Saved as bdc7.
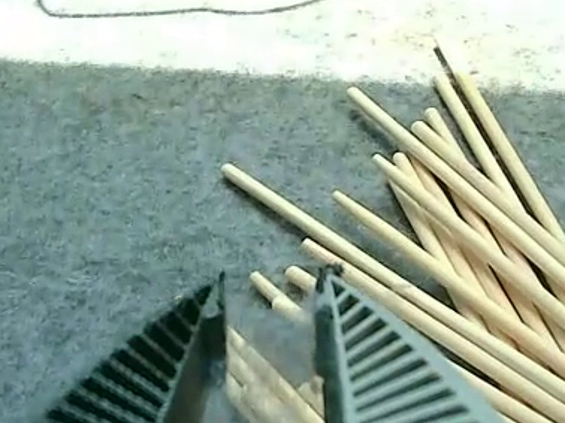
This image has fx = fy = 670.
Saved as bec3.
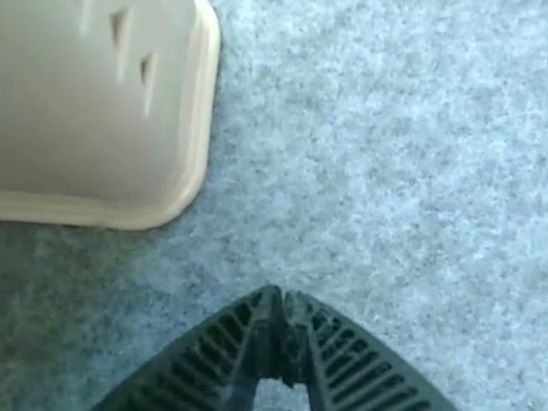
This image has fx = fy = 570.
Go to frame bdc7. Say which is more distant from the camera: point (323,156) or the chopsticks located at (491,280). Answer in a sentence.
It's point (323,156).
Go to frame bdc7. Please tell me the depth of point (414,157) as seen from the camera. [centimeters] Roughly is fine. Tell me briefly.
Maybe 27 cm.
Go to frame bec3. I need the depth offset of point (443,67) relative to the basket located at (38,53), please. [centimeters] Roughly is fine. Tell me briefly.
About 8 cm further away.
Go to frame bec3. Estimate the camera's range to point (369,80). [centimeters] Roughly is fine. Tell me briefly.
Maybe 16 cm.
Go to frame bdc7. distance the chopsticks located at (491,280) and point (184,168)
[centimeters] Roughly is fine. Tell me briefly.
Roughly 12 cm in a straight line.
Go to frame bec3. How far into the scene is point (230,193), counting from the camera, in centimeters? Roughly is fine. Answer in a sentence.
I'd say 16 cm.
